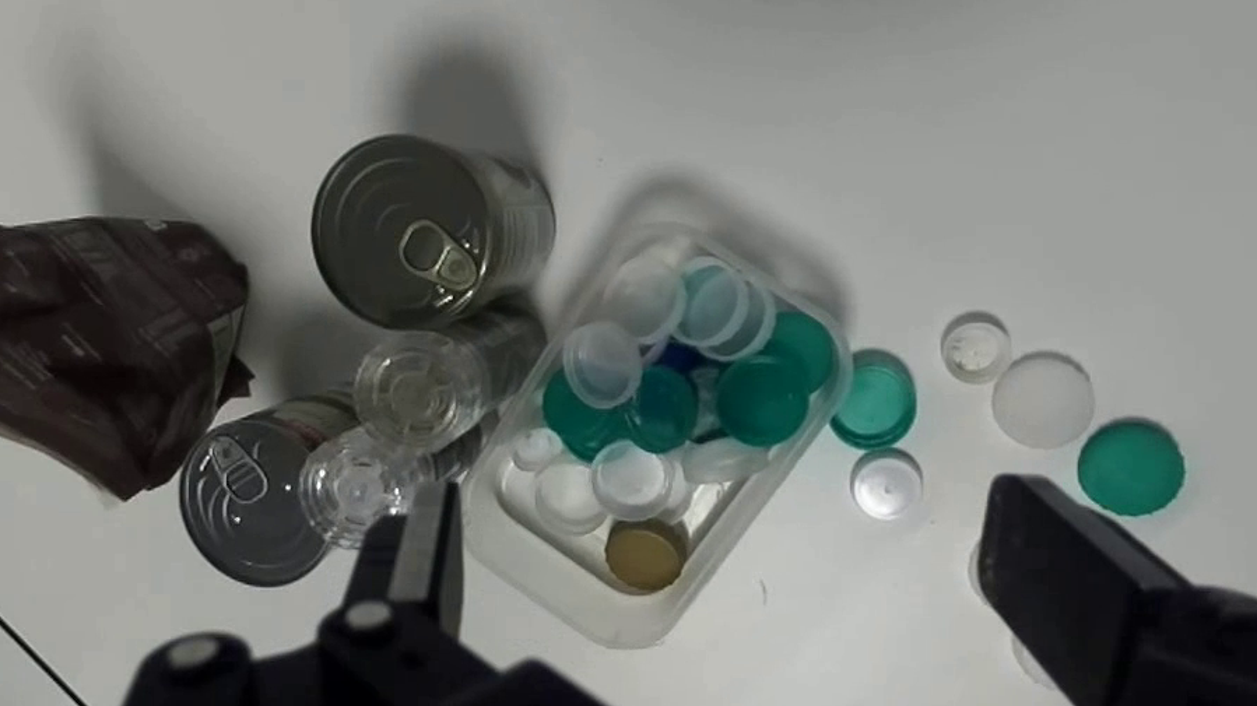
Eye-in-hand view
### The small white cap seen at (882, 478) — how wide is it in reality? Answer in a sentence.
The estimated width of the small white cap seen at (882, 478) is 3.1cm.

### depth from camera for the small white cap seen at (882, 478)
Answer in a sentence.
The small white cap seen at (882, 478) appears at a camera distance of 44.2cm.

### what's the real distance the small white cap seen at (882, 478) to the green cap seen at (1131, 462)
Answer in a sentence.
The vector from the small white cap seen at (882, 478) to the green cap seen at (1131, 462) has a length of 10.1cm.

